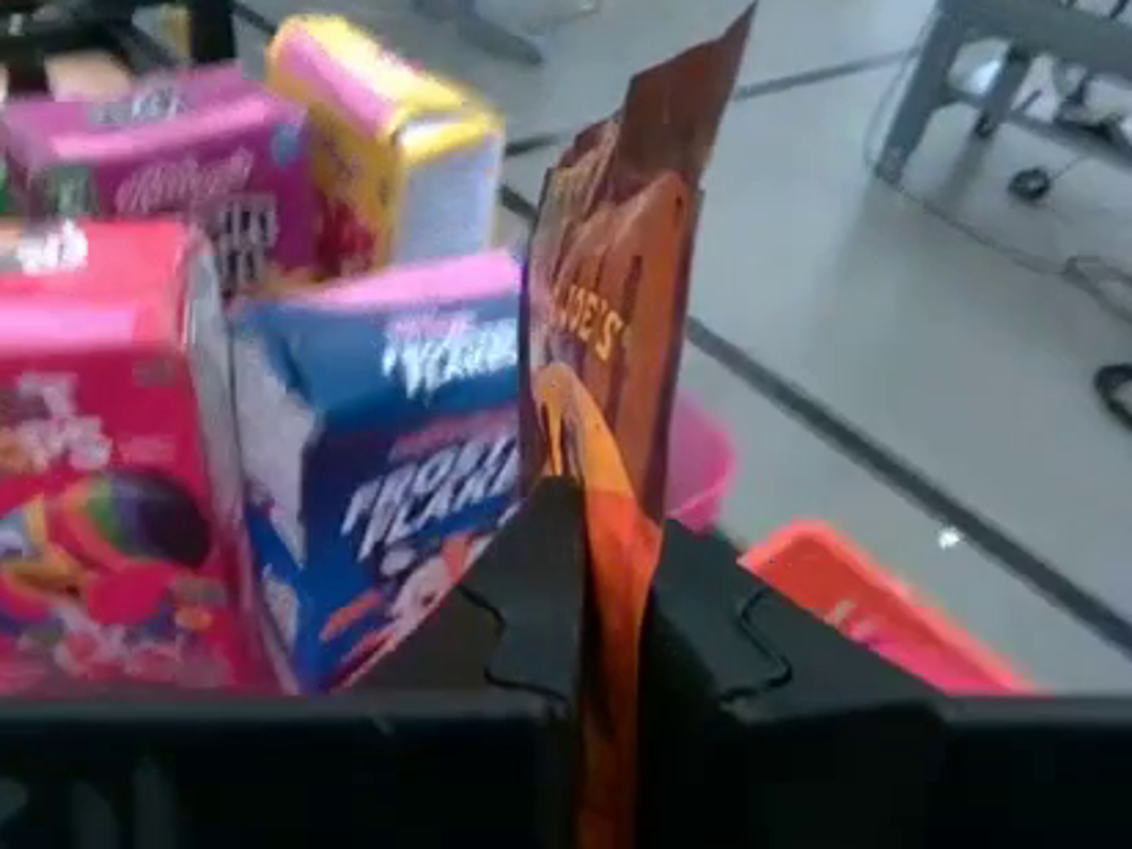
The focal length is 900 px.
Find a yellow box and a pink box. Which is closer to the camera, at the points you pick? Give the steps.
Yellow box: pixel (408, 138), depth ≈ 23.3 cm
Pink box: pixel (9, 410), depth ≈ 16.8 cm
Comparison: 16.8 < 23.3
Closer: pink box
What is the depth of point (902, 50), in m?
3.212
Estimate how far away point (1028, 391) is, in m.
1.741
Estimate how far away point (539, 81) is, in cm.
269.4
